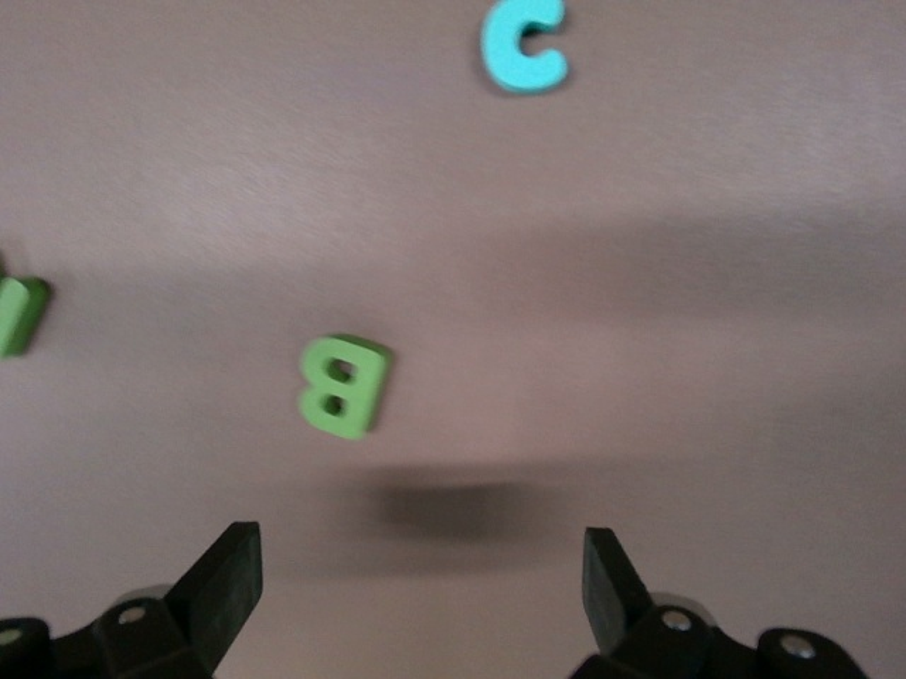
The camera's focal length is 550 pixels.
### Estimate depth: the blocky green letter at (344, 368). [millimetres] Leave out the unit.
179

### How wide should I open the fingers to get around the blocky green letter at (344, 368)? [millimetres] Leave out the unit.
25

